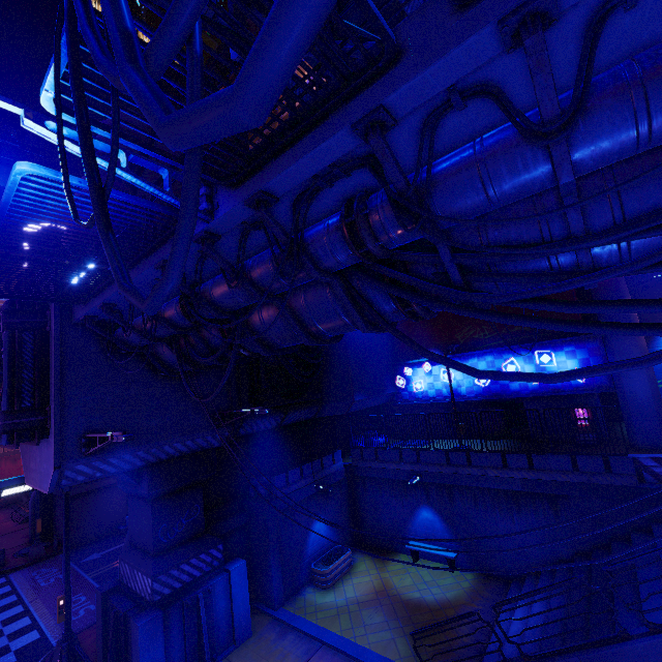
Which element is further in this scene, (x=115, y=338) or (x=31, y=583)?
(x=31, y=583)

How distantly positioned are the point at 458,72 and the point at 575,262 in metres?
2.79

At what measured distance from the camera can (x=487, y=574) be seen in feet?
47.8

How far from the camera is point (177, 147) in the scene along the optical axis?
1043 mm

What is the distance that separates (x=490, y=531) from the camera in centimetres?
1454

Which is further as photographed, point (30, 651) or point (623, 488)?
point (30, 651)

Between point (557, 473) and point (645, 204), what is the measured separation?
42.5 feet

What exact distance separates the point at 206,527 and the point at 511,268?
595 inches

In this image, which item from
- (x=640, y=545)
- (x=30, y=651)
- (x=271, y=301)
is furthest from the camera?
(x=30, y=651)

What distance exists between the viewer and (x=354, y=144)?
13.1 ft

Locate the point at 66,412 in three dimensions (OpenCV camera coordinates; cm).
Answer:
(-774, 238, 970)

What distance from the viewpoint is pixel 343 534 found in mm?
18094

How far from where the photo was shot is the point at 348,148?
4047 mm

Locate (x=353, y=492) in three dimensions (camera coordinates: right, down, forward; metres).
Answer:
(1.29, 9.36, 19.14)

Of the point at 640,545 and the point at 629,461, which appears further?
the point at 629,461

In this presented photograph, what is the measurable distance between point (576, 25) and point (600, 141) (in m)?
1.02

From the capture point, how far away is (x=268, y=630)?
514 inches

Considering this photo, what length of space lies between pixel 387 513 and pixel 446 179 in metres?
18.0

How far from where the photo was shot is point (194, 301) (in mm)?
7695

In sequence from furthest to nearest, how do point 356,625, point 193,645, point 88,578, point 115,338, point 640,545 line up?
point 88,578, point 356,625, point 193,645, point 115,338, point 640,545

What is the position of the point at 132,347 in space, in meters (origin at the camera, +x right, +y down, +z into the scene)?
(-6.30, 0.51, 10.53)

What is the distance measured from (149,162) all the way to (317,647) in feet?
51.5

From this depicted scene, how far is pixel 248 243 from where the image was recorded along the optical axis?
647cm
